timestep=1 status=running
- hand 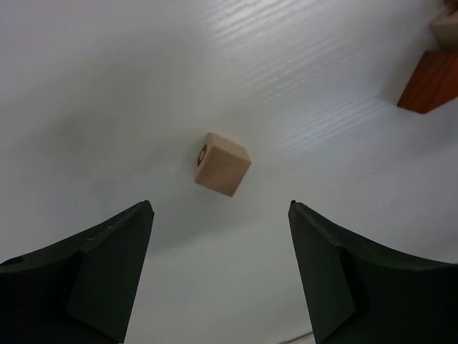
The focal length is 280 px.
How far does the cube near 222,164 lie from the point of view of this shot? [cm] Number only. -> 19.0
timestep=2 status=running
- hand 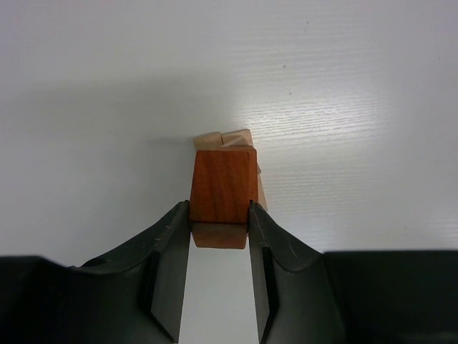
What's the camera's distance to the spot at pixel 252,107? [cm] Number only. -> 24.7
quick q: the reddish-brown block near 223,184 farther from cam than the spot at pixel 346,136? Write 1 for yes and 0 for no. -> 0
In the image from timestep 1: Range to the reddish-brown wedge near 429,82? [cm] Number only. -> 19.4
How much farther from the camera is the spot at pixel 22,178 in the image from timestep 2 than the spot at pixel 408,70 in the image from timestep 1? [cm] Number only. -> 4.8
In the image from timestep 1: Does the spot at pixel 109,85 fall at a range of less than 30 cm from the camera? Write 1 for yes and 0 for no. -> 1
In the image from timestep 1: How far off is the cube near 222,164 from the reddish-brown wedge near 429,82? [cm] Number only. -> 15.6
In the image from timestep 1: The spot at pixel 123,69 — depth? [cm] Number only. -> 18.3
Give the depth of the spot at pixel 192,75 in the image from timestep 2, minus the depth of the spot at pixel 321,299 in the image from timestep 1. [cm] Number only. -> 14.4
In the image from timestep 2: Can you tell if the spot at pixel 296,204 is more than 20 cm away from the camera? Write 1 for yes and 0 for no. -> 1
